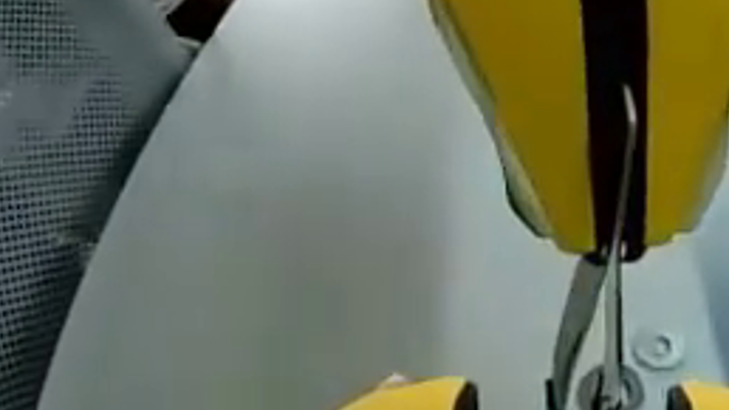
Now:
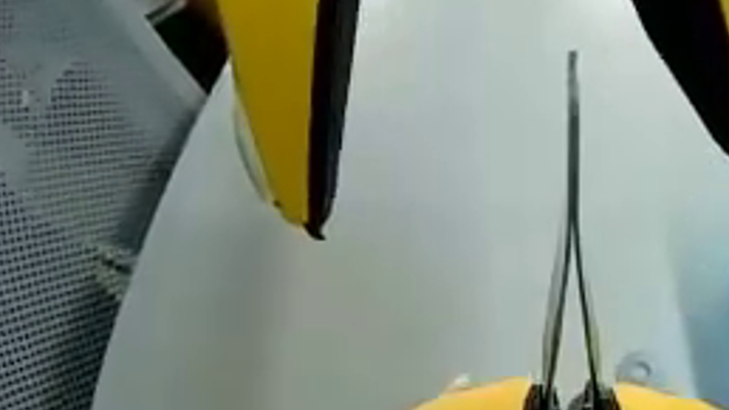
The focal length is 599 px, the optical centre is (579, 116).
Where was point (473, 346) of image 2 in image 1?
[473, 318]
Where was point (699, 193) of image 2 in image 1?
hidden
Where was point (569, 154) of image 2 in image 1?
hidden
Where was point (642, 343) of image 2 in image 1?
[657, 316]
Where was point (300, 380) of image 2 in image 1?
[278, 353]
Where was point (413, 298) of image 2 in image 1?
[407, 265]
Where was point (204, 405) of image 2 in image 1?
[170, 379]
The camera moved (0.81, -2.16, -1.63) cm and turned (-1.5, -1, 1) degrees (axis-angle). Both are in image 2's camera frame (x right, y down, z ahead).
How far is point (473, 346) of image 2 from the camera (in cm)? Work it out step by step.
Same point in image 1: (473, 318)
Lens distortion: too large to triangulate
Depth by eye ≈ 19.6 cm
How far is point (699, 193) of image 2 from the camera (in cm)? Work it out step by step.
Same point in image 1: hidden, so can't triangulate
Depth by eye ≈ 25.3 cm
